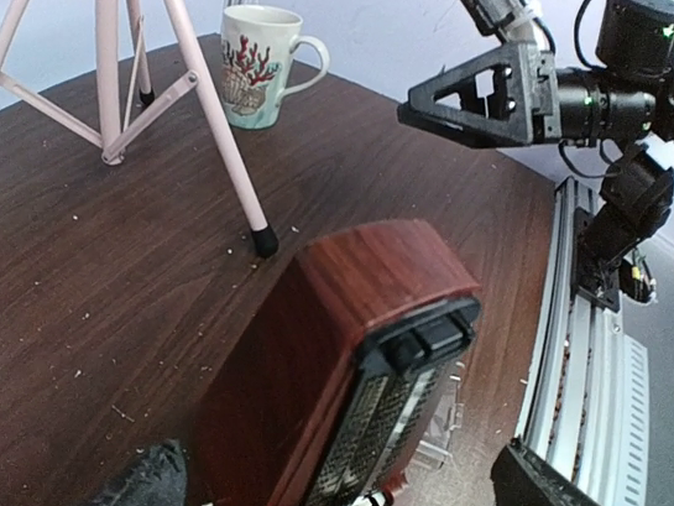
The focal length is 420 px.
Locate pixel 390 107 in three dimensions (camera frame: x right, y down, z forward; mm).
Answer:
(85, -234, 636)

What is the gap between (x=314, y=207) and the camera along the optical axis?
41.2 cm

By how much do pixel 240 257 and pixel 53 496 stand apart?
0.762ft

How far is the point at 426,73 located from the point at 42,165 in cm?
60.2

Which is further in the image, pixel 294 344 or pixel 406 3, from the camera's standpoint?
pixel 406 3

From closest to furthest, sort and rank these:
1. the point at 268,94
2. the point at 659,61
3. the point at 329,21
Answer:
the point at 659,61 → the point at 268,94 → the point at 329,21

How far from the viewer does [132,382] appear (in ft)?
0.796

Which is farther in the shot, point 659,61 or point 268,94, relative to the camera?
point 268,94

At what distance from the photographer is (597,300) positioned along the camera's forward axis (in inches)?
15.98

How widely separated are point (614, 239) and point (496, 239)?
0.510 feet

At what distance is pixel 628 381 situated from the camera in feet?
1.102

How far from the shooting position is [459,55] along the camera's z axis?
0.624 meters

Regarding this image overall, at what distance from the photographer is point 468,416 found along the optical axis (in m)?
0.283

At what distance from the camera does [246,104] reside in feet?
1.522

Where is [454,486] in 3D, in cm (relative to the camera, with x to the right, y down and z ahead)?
(7.8, 15.5, 24.0)

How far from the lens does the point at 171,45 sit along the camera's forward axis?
2.168 feet

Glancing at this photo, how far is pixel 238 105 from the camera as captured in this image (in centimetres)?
46.7

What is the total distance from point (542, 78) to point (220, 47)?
2.051 ft

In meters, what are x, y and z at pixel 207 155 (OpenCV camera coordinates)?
(-0.143, -0.107, 0.434)

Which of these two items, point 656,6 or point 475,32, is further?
point 475,32

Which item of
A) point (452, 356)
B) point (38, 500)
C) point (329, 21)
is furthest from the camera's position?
point (329, 21)

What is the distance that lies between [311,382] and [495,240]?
0.405 metres

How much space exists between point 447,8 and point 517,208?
35.7cm
